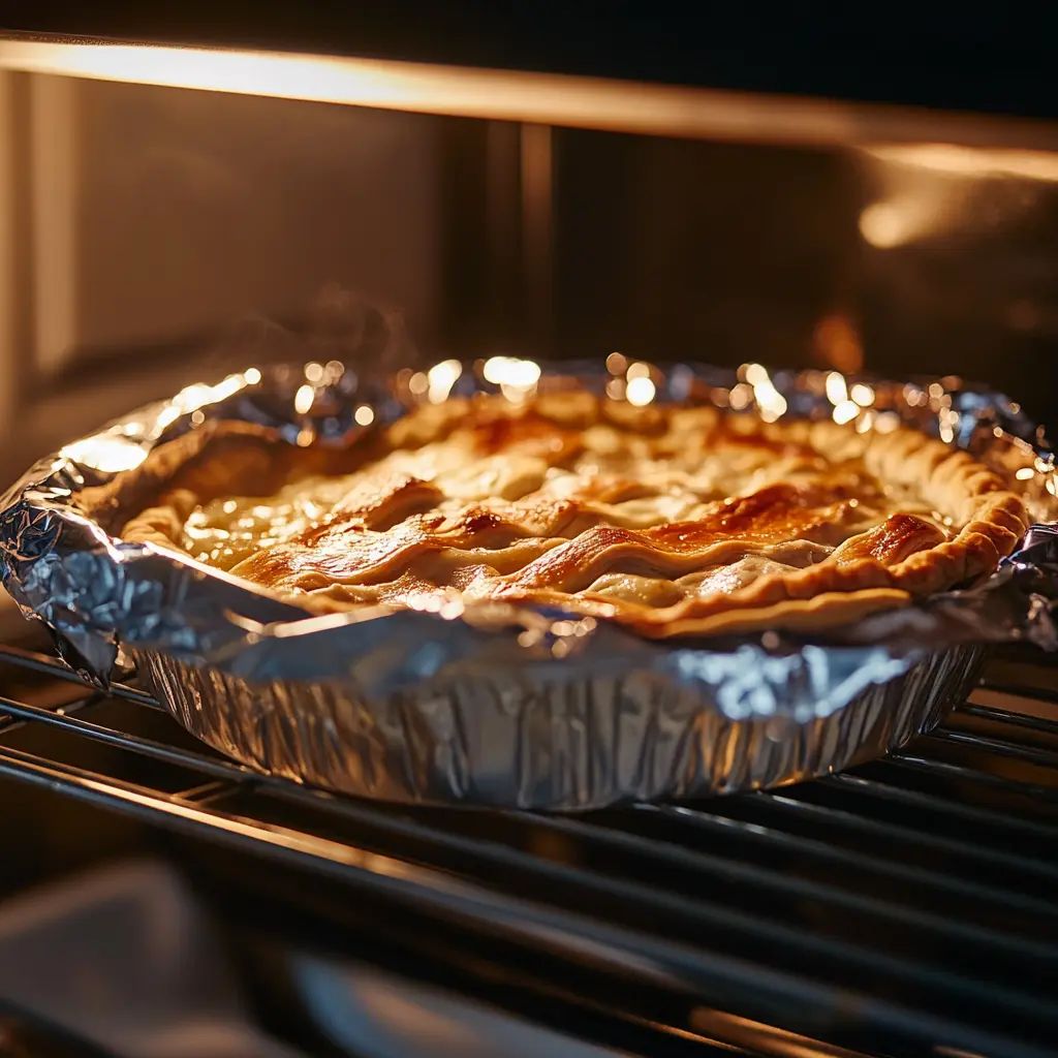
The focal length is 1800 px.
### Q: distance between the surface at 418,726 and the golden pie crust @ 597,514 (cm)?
10.3 cm

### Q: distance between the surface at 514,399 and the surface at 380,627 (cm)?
23.5 cm

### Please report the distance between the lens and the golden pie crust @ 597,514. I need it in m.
0.453 m

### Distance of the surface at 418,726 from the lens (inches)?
14.5 in

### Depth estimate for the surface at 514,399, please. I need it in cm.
57.5 cm

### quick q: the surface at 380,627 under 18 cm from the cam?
No

